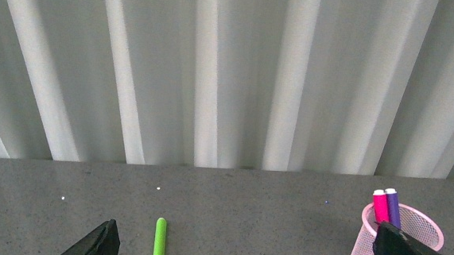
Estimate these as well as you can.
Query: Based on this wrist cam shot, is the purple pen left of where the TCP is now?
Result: no
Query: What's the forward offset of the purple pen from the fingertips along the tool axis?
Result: about 8.9 inches
